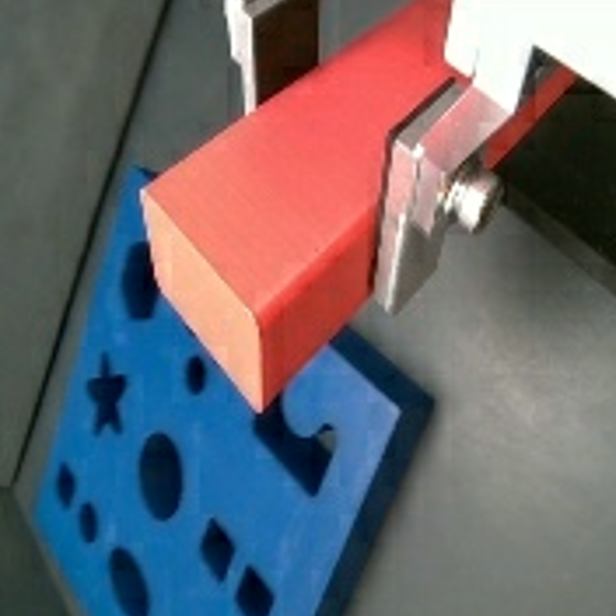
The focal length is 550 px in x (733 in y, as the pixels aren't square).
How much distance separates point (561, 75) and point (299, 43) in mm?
90

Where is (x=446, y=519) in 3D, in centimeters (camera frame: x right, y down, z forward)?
(7.6, 8.8, 30.2)

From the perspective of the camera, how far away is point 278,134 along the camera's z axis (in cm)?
13.7

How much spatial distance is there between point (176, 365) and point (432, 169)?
267 millimetres

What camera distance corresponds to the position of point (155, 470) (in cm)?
37.4

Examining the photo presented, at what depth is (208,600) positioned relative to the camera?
327 millimetres

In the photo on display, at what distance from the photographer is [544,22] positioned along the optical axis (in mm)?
73

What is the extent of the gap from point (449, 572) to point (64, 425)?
0.940ft

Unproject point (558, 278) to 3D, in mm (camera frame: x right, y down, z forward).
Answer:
(125, -11, 275)

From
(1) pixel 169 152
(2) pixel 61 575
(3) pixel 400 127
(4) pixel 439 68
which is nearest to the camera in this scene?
(3) pixel 400 127

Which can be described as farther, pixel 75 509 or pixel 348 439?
pixel 75 509

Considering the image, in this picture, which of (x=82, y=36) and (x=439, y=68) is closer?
(x=439, y=68)

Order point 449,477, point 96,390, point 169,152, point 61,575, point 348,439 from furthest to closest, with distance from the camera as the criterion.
point 61,575
point 169,152
point 96,390
point 449,477
point 348,439

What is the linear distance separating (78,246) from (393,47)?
0.38 meters

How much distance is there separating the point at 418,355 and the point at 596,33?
0.821 ft

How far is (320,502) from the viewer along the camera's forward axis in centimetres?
28.7

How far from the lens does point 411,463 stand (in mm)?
314

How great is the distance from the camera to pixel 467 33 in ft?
0.33

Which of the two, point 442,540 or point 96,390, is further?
point 96,390

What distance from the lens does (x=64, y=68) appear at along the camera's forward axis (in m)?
0.42

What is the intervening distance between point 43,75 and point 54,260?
0.381ft

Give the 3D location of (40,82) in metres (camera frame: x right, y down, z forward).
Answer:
(-0.209, -0.132, 0.425)

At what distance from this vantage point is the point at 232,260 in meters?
0.12
